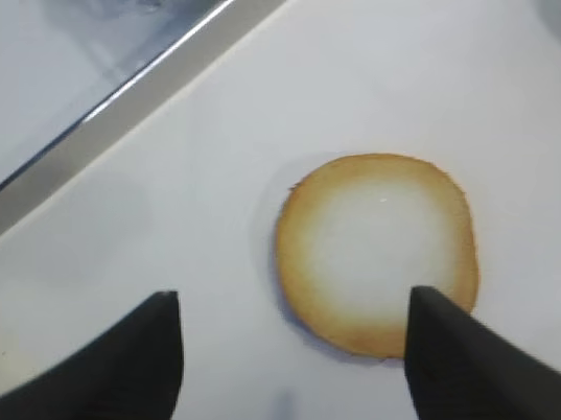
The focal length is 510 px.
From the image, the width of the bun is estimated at 9.2 cm.
